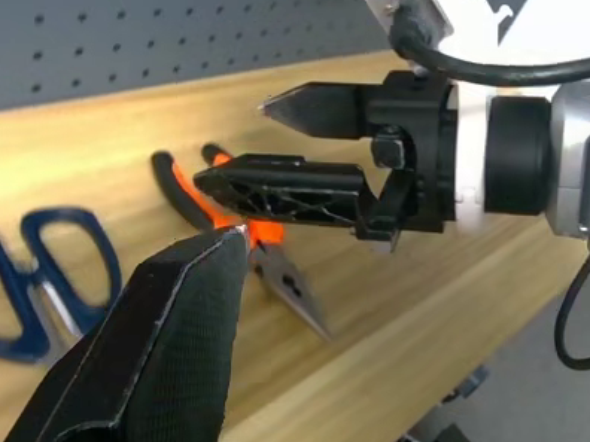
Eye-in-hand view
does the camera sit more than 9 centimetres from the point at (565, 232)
Yes.
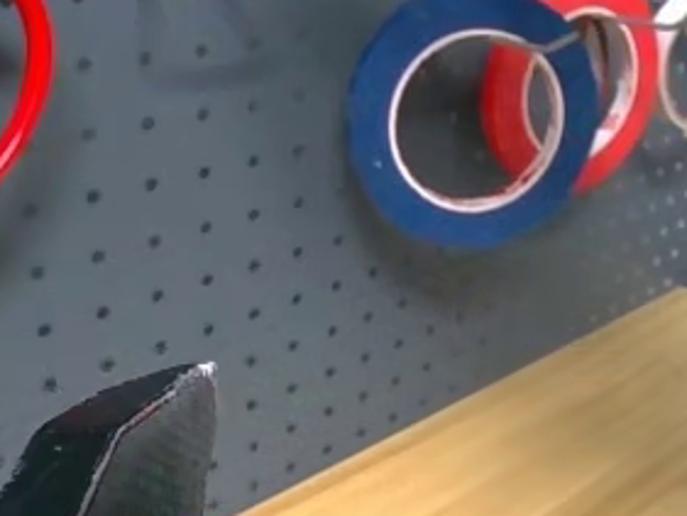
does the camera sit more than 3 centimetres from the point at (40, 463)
Yes.
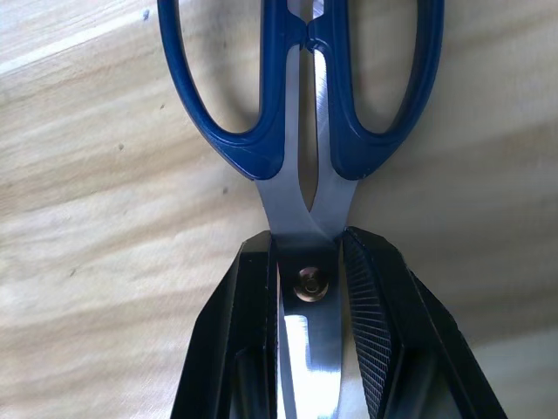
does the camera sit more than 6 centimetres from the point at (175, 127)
Yes.
